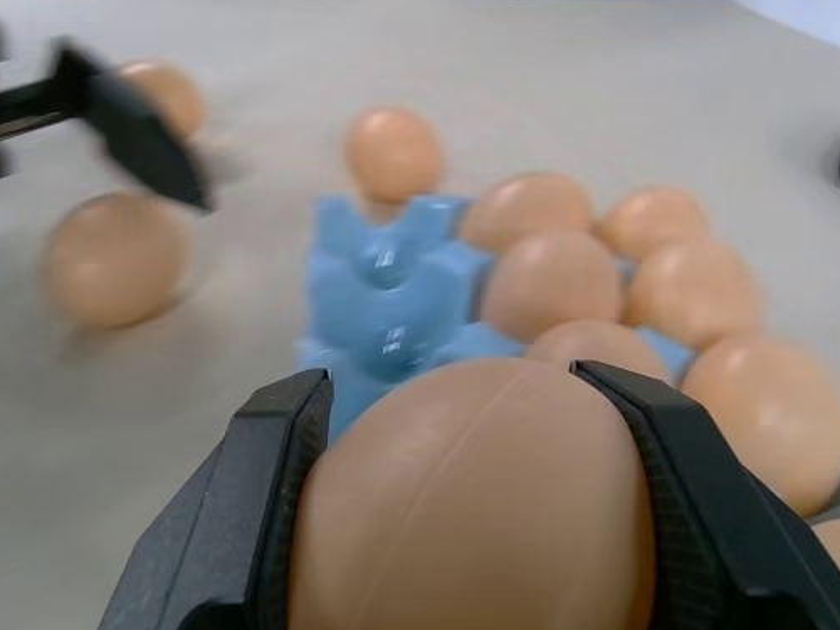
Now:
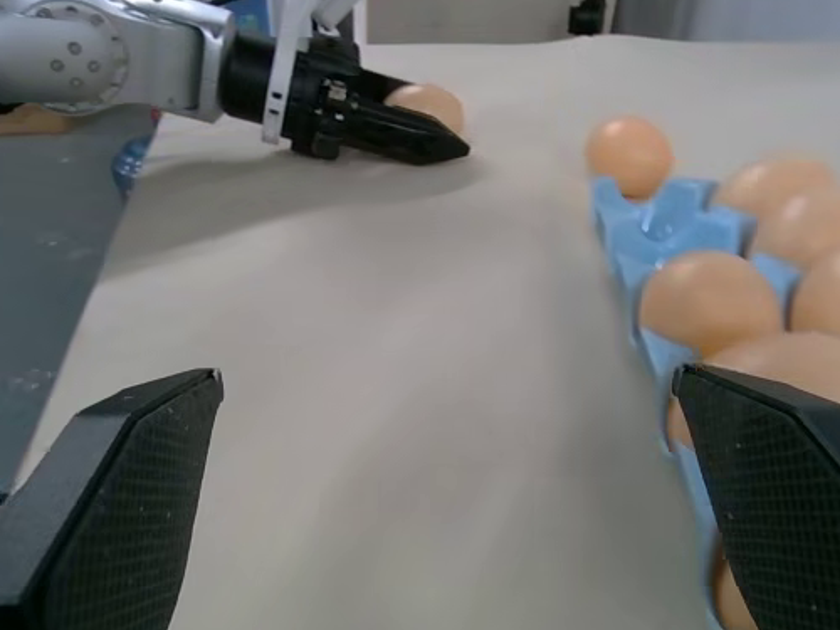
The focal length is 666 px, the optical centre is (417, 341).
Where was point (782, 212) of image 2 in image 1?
[519, 257]
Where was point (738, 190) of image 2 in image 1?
[485, 217]
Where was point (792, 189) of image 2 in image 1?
[542, 219]
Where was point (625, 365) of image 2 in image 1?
hidden
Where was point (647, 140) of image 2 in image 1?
[408, 138]
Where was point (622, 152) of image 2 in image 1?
[379, 152]
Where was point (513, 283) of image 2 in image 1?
[214, 339]
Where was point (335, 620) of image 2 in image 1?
out of view
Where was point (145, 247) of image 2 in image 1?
out of view
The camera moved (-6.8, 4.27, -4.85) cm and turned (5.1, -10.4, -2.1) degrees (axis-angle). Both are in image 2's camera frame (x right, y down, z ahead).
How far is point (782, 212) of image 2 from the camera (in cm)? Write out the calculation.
Match in image 1: (519, 257)
Lens distortion: small
With the camera's turn undone = (519, 257) rotated by (-5.1, 10.4, 2.1) degrees = (649, 321)
Shift in x = 649 - 782 = -133 px
Pixels from centre = 649 - 417 = 232 px
Depth = (focal length × move right - pixels from centre × move ahead) / shift = (666 × (-6.8) - 232 × (-4.85)) / (-133) = (-4528.8 - (-1125.2)) / (-133) = -3403.6 / (-133) = 25.6 cm
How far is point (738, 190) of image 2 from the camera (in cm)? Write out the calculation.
Match in image 1: (485, 217)
Lens distortion: small
With the camera's turn undone = (485, 217) rotated by (-5.1, 10.4, 2.1) degrees = (613, 279)
Shift in x = 613 - 738 = -125 px
Pixels from centre = 613 - 417 = 196 px
Depth = (focal length × move right - pixels from centre × move ahead) / shift = (666 × (-6.8) - 196 × (-4.85)) / (-125) = (-4528.8 - (-950.6)) / (-125) = -3578.2 / (-125) = 28.6 cm
